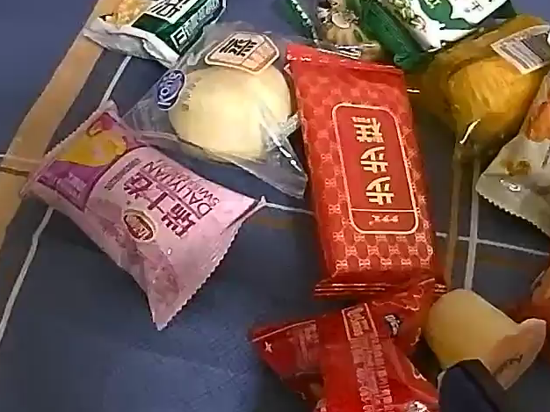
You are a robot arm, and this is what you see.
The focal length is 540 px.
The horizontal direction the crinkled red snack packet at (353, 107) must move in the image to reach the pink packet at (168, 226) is left.
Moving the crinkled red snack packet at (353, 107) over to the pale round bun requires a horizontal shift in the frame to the left.
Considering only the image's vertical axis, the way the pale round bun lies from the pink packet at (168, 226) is up.
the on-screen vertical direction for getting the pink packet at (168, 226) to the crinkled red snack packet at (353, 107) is up
